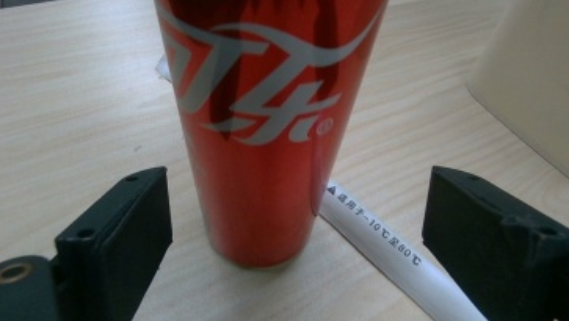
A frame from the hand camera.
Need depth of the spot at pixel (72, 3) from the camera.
29.9 centimetres
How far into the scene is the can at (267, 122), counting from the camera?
8.6 centimetres
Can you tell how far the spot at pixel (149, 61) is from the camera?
25.6 centimetres
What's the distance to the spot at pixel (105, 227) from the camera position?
6.6 centimetres
